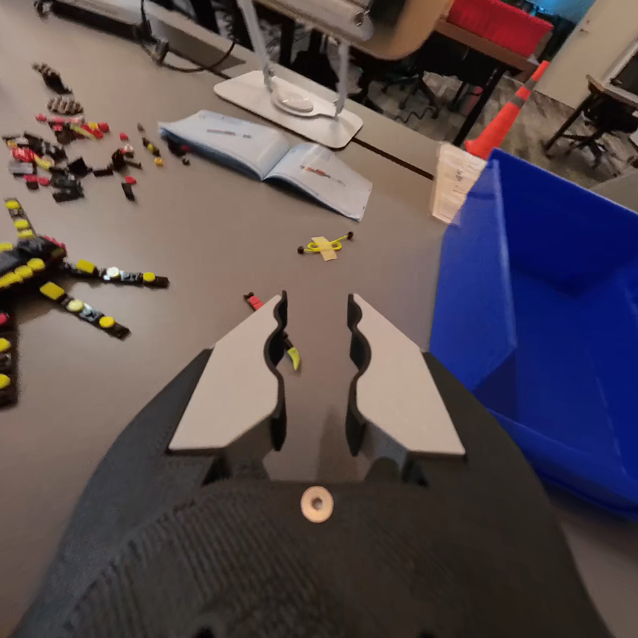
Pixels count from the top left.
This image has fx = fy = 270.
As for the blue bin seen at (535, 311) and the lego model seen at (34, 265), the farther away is the blue bin.
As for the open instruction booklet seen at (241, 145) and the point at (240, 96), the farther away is the point at (240, 96).
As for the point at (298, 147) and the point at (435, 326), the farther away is the point at (298, 147).
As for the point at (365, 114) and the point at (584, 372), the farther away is the point at (365, 114).
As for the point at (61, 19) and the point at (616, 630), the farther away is the point at (61, 19).
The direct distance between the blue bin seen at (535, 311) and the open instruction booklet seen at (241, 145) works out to 40.7cm.
